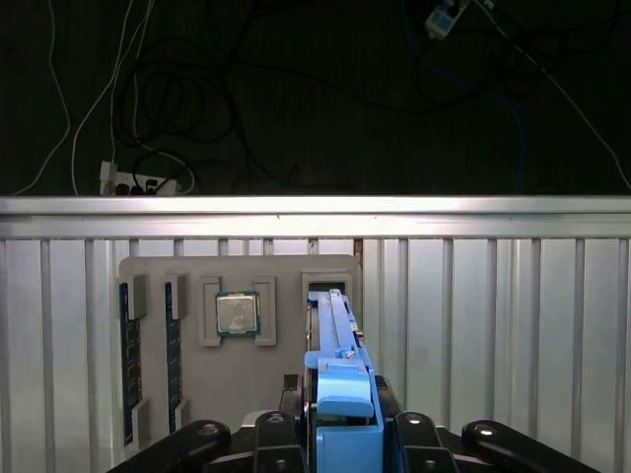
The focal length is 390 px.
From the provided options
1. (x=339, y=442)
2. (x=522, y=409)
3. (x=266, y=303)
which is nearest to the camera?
(x=339, y=442)

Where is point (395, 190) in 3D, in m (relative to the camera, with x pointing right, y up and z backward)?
(0.243, 0.155, -1.186)

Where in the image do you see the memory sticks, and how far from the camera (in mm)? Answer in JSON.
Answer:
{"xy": [129, 360], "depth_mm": 323}

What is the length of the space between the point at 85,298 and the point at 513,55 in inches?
51.60

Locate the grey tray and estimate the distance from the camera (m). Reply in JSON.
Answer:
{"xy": [287, 271], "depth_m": 0.339}

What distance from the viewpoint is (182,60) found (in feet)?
3.833

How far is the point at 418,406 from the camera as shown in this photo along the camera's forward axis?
353mm

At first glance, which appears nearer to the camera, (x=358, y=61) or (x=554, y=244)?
(x=554, y=244)

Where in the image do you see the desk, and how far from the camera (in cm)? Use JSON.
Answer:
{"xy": [493, 336], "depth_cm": 35.2}

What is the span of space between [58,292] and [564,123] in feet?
4.483

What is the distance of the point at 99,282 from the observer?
34.6 cm

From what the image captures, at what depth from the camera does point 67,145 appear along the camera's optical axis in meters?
1.177

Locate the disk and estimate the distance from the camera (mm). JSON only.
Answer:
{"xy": [340, 389], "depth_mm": 123}

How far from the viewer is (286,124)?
1.173 m

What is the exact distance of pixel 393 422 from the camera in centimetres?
11.5

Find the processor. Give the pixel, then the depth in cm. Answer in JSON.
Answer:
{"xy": [238, 313], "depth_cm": 32.7}

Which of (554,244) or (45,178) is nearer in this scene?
(554,244)

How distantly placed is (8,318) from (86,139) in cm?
100.6

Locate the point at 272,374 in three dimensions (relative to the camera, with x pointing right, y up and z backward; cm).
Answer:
(-3.8, -11.7, -34.1)

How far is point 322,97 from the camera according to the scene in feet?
3.846

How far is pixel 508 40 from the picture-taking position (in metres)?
1.171

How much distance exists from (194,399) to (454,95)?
1.150 metres

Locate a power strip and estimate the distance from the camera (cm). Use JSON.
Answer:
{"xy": [139, 181], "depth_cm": 115.6}
